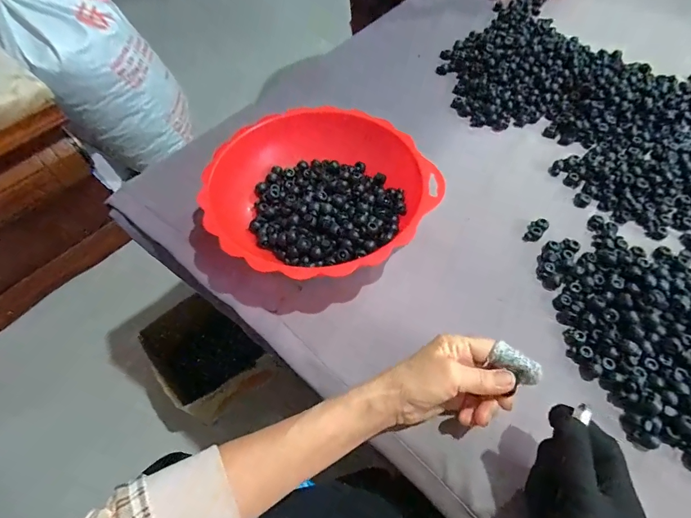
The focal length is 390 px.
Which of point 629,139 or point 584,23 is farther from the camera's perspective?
point 584,23

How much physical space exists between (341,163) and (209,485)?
1.255 ft

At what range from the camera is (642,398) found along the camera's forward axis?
34.6 cm

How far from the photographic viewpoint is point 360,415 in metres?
0.31

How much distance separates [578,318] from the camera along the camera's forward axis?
397 millimetres

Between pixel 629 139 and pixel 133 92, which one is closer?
pixel 629 139

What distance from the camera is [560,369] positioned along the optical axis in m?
0.38

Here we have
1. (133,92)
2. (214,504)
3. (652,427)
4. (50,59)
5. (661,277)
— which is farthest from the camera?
(133,92)

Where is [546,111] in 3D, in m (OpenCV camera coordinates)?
(0.302, -0.222, 0.586)

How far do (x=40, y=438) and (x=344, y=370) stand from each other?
3.406 feet

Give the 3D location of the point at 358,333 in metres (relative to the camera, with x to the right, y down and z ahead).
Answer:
(0.014, 0.078, 0.406)

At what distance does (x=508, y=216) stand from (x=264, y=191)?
0.31m

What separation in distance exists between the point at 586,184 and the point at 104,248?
50.07 inches

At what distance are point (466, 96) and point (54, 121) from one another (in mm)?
861

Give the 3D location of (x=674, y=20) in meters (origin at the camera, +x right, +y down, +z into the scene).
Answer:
(0.651, -0.472, 0.769)

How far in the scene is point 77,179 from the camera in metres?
0.98

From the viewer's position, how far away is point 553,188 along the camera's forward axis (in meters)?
0.51

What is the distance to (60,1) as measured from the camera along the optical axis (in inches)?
38.18

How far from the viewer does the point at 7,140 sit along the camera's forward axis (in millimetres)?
782

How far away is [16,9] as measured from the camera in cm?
89.7

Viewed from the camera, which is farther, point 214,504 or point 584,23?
point 584,23

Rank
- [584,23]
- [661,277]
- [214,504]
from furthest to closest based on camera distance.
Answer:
[584,23]
[661,277]
[214,504]

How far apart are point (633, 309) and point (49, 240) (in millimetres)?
1273
